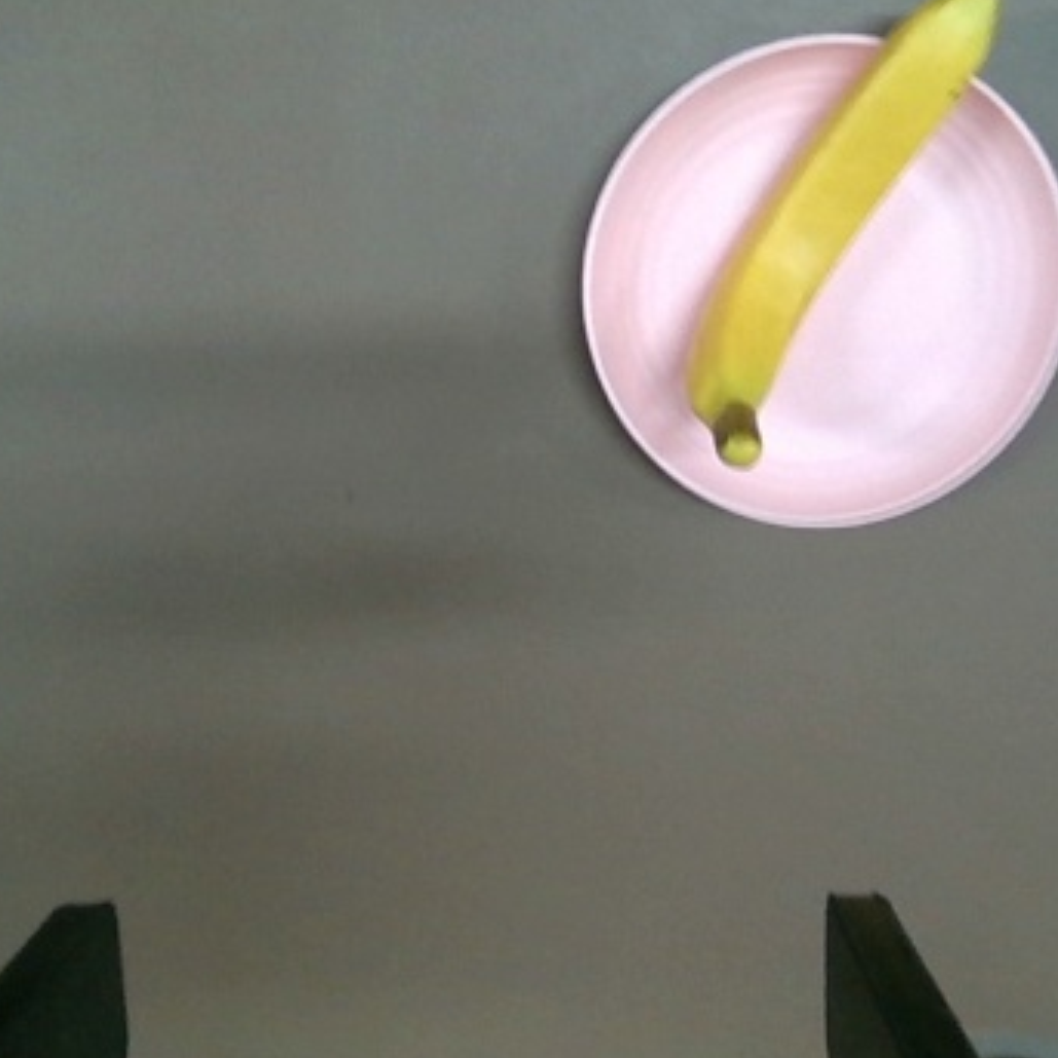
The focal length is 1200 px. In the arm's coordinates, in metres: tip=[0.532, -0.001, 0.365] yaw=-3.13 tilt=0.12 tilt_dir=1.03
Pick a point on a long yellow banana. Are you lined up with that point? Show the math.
Long yellow banana: at (886, 121)
Going straight down, the gripper lands at: (574, 433)
Error right in the picture ~ 0.115 m
Error up in the picture ~ 0.126 m
Picture right, in the arm's axes = (cos(yaw), sin(yaw)) = (cos(-3.13), sin(-3.13)) = (-1.000, -0.012)
Picture up, in the arm's axes = (-sin(yaw), cos(yaw)) = (0.012, -1.000)
Move = error right * picture right + error up * picture up = 0.115 * (-1.000, -0.012) + 0.126 * (0.012, -1.000) = (-0.113, -0.127) m
Target = tip + move = (0.532, -0.001) + (-0.113, -0.127) = (0.419, -0.128) m
Distance to move = sqrt((-0.113)**2 + (-0.127)**2) = 0.170 m
Lined up (within 0.02 m)? 0.170 >= 0.02, so no
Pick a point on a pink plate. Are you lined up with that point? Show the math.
Pink plate: at (920, 368)
Going straight down, the gripper lands at: (574, 433)
Error right in the picture ~ 0.146 m
Error up in the picture ~ 0.029 m
Picture right, in the arm's axes = (cos(yaw), sin(yaw)) = (cos(-3.13), sin(-3.13)) = (-1.000, -0.012)
Picture up, in the arm's axes = (-sin(yaw), cos(yaw)) = (0.012, -1.000)
Move = error right * picture right + error up * picture up = 0.146 * (-1.000, -0.012) + 0.029 * (0.012, -1.000) = (-0.146, -0.031) m
Target = tip + move = (0.532, -0.001) + (-0.146, -0.031) = (0.386, -0.032) m
Distance to move = sqrt((-0.146)**2 + (-0.031)**2) = 0.149 m
Lined up (within 0.02 m)? 0.149 >= 0.02, so no
